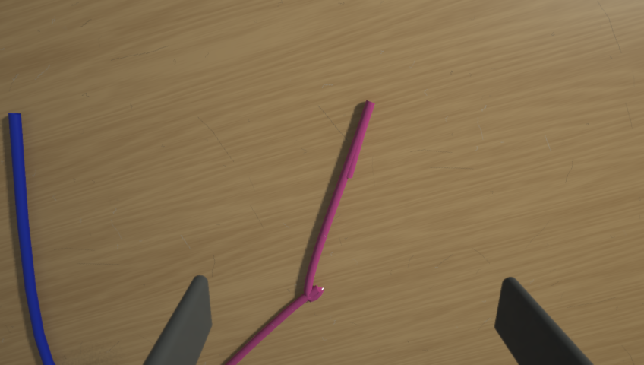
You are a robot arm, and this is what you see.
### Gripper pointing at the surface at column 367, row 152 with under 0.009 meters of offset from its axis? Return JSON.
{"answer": false}

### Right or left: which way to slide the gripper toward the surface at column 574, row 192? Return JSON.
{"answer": "right"}

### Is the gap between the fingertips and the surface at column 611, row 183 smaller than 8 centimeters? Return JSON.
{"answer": false}

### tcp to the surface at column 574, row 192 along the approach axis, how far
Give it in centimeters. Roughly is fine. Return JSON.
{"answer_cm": 12}

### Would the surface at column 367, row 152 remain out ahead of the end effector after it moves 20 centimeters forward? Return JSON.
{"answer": false}

